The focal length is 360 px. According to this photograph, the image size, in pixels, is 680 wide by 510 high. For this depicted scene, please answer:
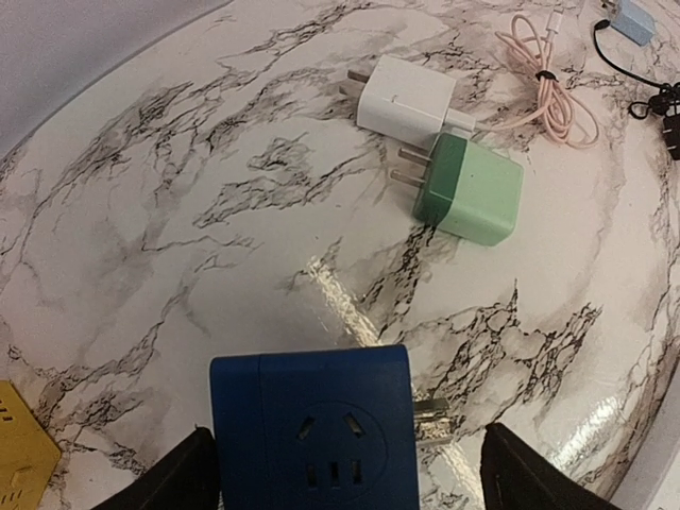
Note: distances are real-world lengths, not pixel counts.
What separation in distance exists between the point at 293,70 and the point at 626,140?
236mm

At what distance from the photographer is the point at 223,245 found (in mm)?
168

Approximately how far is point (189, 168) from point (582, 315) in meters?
0.23

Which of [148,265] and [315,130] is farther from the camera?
[315,130]

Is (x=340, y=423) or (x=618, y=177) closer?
(x=340, y=423)

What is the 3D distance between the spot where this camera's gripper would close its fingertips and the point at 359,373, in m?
0.02

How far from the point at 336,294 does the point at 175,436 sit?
10.4 centimetres

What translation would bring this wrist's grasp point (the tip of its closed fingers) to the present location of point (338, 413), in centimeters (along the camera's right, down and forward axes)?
(-0.3, -1.1, 0.0)

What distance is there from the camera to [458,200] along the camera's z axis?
14.8 cm

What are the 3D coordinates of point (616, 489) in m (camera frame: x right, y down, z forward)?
(0.154, 0.130, 0.136)

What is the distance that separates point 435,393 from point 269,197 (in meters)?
0.12

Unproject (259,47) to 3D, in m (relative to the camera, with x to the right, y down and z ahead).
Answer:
(-0.057, -0.142, 0.203)

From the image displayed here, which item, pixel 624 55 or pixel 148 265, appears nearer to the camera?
pixel 148 265

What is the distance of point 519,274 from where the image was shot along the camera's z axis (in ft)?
0.55

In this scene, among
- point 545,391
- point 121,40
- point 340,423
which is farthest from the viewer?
point 121,40

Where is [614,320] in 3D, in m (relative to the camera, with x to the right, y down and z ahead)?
(0.151, 0.033, 0.162)

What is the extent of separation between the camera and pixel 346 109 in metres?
0.19

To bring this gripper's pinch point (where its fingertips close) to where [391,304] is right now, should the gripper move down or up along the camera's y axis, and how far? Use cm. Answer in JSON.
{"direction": "up", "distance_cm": 3.4}

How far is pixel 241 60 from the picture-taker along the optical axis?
0.657ft

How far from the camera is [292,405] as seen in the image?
0.09 meters

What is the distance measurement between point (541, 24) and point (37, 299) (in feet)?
1.35

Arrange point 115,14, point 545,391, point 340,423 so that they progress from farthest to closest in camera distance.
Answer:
point 115,14 → point 545,391 → point 340,423

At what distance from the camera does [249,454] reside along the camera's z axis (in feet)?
0.29

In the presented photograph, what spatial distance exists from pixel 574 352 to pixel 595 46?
0.26 meters

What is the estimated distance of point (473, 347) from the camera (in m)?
0.16

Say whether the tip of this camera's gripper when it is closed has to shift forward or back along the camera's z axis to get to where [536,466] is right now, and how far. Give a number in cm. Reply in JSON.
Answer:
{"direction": "back", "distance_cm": 2.8}

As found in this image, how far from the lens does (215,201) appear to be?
174 millimetres
